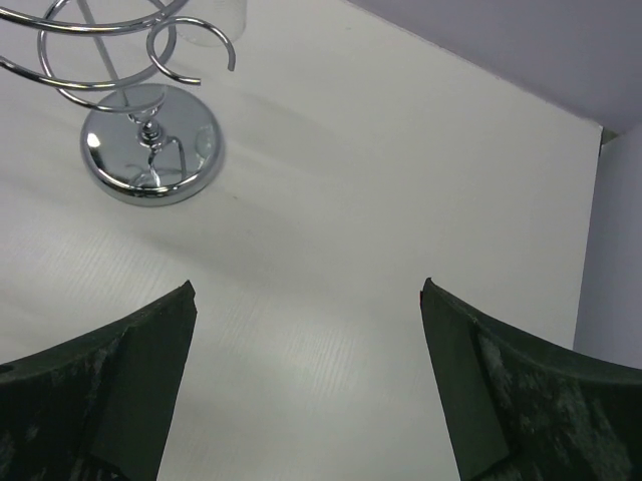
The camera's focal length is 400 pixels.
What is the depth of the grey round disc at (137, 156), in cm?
42.7
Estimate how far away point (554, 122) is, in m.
0.578
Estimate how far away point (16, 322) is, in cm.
35.8
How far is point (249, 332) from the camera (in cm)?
39.7
